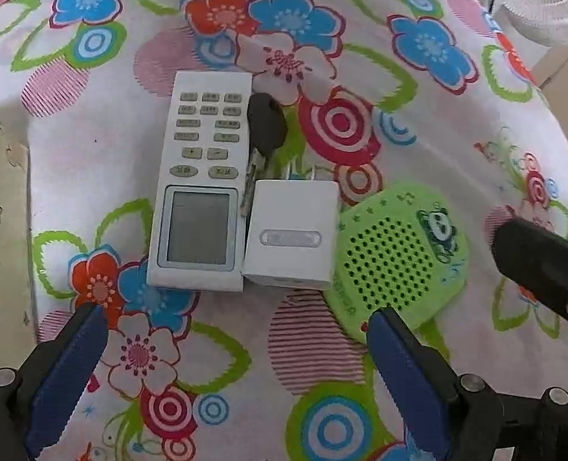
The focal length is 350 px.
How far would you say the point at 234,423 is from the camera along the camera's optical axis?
0.154 m

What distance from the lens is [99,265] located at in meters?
0.164

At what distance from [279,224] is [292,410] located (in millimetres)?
93

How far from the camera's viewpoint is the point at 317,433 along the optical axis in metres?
0.157

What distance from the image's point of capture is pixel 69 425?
0.139 m

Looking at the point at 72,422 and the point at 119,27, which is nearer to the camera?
the point at 72,422

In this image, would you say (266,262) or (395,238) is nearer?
(266,262)

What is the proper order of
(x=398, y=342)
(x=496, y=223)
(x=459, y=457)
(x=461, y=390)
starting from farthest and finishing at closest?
(x=496, y=223) → (x=398, y=342) → (x=461, y=390) → (x=459, y=457)

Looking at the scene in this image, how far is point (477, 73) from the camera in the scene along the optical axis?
0.784 feet

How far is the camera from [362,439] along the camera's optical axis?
158 mm

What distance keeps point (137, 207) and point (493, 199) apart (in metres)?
0.223

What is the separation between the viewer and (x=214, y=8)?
221mm

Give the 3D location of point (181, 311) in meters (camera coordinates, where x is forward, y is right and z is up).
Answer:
(0.165, -0.050, -0.041)

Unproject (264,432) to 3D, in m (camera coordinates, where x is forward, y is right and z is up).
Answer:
(0.154, -0.007, -0.101)

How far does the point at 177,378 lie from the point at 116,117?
6.06 inches

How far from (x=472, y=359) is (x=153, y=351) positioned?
179mm

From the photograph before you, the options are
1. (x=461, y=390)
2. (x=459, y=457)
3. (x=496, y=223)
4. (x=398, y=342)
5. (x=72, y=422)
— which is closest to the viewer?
(x=459, y=457)

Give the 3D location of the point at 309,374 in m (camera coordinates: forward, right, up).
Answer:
(0.165, 0.015, -0.072)

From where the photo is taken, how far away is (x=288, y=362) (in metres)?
0.165

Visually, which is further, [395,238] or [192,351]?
[395,238]

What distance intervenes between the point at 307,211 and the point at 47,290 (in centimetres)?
14.3

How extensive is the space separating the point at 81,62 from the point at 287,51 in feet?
0.478

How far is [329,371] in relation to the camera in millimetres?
166
